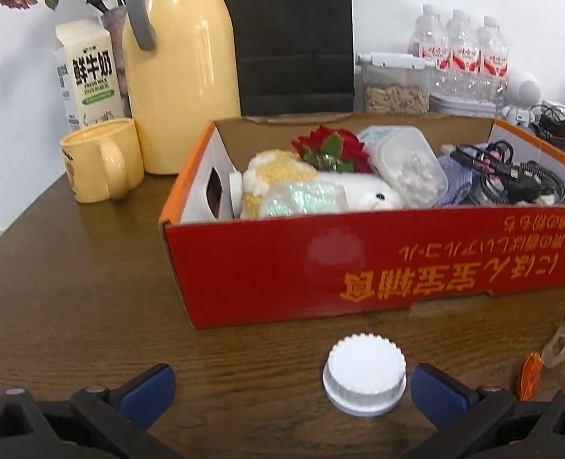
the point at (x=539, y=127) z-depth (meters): 0.622
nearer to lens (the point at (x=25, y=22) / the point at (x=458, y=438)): point at (x=458, y=438)
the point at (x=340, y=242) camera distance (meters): 0.181
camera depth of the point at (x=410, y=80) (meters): 0.509
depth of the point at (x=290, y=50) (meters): 0.510
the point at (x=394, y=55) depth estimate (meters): 0.534
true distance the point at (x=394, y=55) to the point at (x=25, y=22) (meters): 0.711
